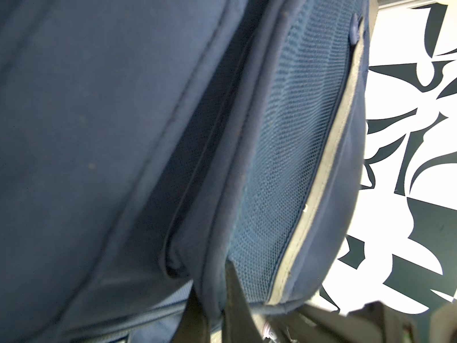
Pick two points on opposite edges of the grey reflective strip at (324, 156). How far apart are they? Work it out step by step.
Actual size ~ 18.3 cm
Edges: (275, 304), (363, 44)
Size in pixels = sqrt((363 - 275)**2 + (304 - 44)**2) = 274 px
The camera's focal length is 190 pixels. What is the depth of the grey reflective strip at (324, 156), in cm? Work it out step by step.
Distance from the camera = focal length * actual size / size in pixels = 190 * 18.3 / 274 = 12.7 cm
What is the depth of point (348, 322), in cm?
13.4
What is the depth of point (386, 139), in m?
0.55
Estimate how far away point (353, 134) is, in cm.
15.5
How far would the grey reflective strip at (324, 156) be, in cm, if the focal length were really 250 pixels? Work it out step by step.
Distance from the camera = focal length * actual size / size in pixels = 250 * 18.3 / 274 = 16.7 cm
